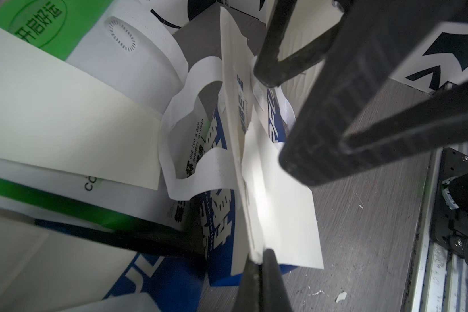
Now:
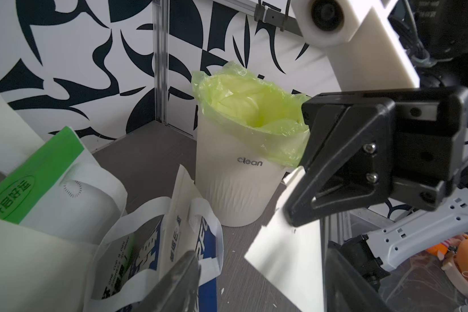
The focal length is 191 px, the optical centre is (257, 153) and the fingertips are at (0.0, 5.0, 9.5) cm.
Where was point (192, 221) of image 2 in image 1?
[257, 91]
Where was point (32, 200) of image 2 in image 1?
[73, 35]
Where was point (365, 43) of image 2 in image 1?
out of view
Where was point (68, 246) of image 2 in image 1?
[131, 105]
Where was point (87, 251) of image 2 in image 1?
[153, 116]
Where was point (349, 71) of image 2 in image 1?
out of view
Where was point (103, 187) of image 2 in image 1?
[156, 40]
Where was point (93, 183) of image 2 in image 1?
[143, 30]
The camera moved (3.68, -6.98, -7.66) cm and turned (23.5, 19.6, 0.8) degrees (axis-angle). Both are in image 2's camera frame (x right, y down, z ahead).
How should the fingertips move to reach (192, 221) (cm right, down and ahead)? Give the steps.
In image 1: (257, 91)
Lens distortion: small, but non-square pixels can throw off triangulation
Estimated depth ≈ 25.9 cm
Right of the camera ≈ -8.8 cm
Down from the camera ≈ 8.7 cm
Offset = (right, down, depth) - fingertips = (-8.8, 8.7, 25.9) - (0.0, 5.0, 9.5) = (-8.8, 3.7, 16.4) cm
Between the fingers? no
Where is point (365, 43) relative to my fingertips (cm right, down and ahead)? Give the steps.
In image 1: out of view, so can't triangulate
Estimated depth ≈ 11.8 cm
Right of the camera ≈ 6.6 cm
Down from the camera ≈ -6.3 cm
Offset = (right, down, depth) - fingertips = (6.6, -6.3, 11.8) - (0.0, 5.0, 9.5) = (6.6, -11.3, 2.3) cm
Between the fingers? no
